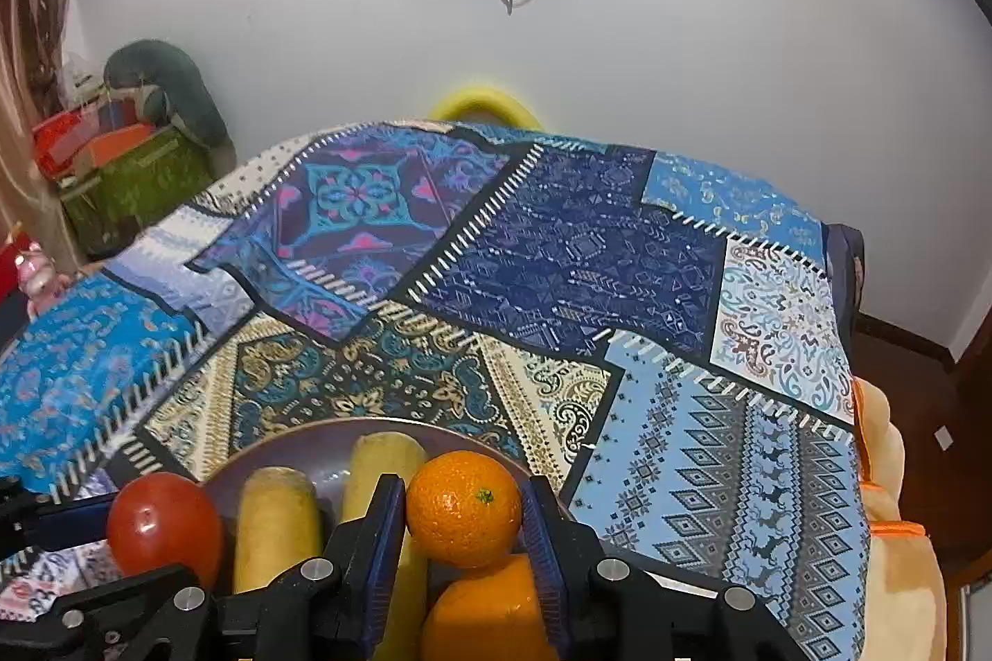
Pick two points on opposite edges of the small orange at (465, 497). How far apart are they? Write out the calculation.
True span ≈ 3.2 cm
Edge pixels: (450, 565), (476, 453)
Apparent span = sqrt((476 - 450)^2 + (565 - 453)^2) = 115 px
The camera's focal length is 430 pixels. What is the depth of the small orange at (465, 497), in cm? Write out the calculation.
Distance = focal length * true span / apparent span = 430 * 3.2 / 115 = 12.0 cm
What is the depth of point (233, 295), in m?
0.270
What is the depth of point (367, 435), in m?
0.181
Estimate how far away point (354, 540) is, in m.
0.087
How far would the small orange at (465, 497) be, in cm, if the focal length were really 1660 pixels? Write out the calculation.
Distance = focal length * true span / apparent span = 1660 * 3.2 / 115 = 46.2 cm
